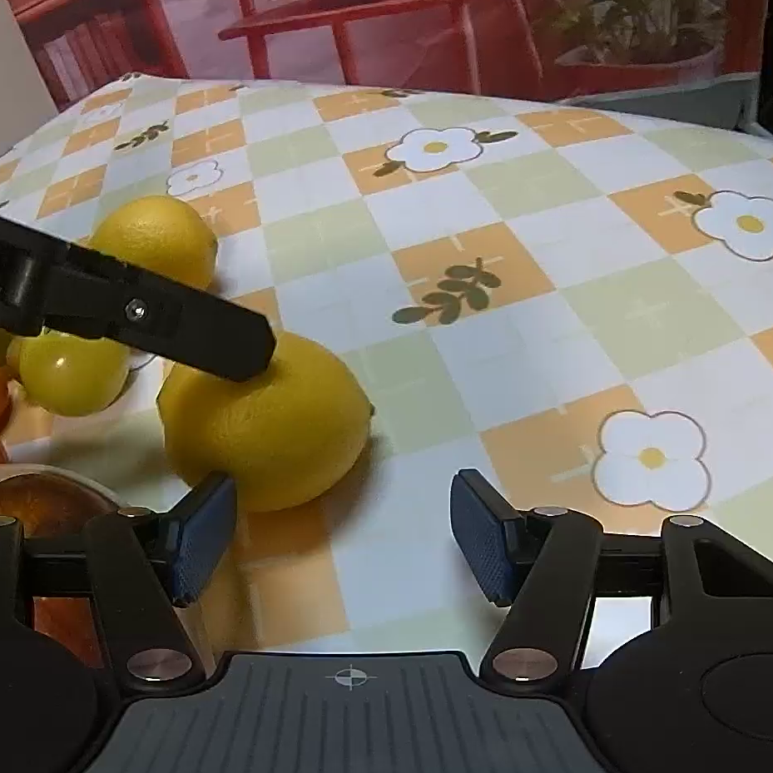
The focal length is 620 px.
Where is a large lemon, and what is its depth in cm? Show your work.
Location: (290, 429)
Edges: (167, 456), (365, 395)
Span in pixels = √((365 − 167)² + (456 − 395)²) = 207 px
True span ≈ 5.9 cm
Distance = focal length × true span ÷ span in pixels = 620 × 5.9 ÷ 207 = 17.7 cm
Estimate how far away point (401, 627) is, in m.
0.157
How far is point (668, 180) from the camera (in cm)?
27.5
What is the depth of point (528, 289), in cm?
24.1
